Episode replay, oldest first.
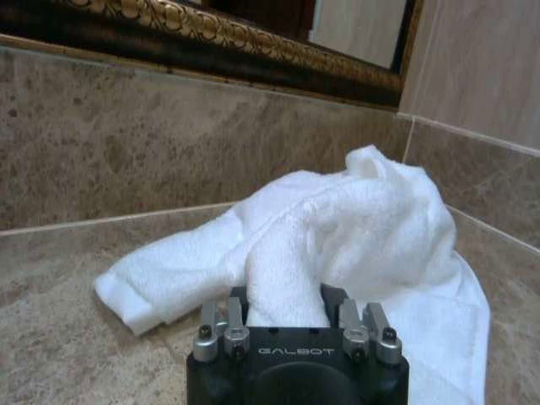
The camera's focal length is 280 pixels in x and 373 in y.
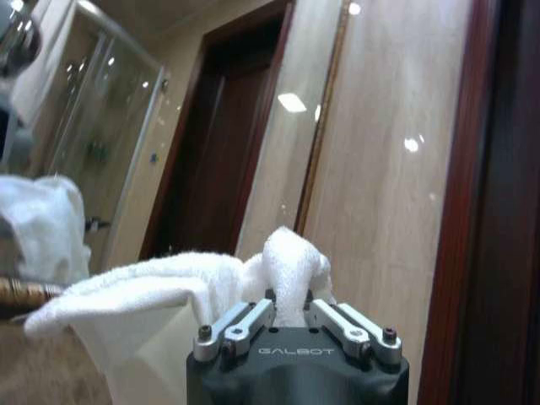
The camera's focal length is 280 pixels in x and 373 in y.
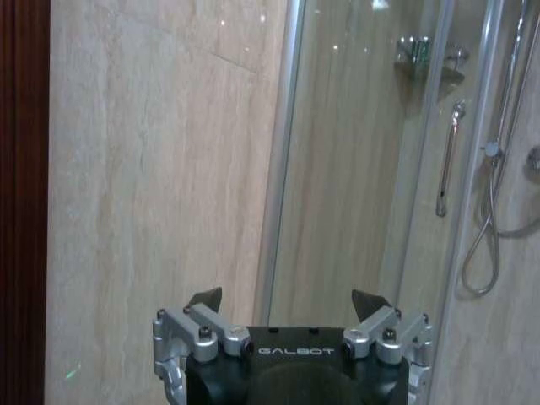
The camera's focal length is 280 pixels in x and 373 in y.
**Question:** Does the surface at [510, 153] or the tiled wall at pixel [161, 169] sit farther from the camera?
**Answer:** surface at [510, 153]

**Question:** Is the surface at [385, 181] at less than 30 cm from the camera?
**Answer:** no

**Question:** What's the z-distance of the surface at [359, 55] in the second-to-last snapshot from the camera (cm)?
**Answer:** 103

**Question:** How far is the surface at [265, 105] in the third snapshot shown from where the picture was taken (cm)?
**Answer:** 73

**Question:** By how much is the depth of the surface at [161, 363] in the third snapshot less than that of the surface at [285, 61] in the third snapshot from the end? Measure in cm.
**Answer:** 20

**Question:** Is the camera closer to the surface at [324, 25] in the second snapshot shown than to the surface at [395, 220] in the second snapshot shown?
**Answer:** no

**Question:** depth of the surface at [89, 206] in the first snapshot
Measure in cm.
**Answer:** 26

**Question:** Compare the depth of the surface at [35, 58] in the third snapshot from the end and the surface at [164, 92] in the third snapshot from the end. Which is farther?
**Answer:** surface at [164, 92] in the third snapshot from the end

